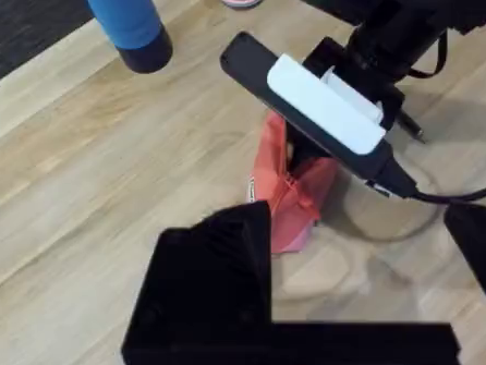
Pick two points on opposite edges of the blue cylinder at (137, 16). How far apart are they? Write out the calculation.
Physical size: about 7.1 cm
Edge pixels: (105, 33), (155, 8)
Apparent size = sqrt((155 - 105)^2 + (33 - 8)^2) = 56 px
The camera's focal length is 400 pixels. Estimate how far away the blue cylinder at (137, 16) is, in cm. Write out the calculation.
Depth = focal length * physical size / apparent size = 400 * 7.1 / 56 = 50.7 cm
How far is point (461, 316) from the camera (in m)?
0.457
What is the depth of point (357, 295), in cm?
46.9
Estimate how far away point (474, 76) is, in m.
0.556
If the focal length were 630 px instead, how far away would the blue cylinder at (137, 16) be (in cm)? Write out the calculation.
Depth = focal length * physical size / apparent size = 630 * 7.1 / 56 = 79.9 cm
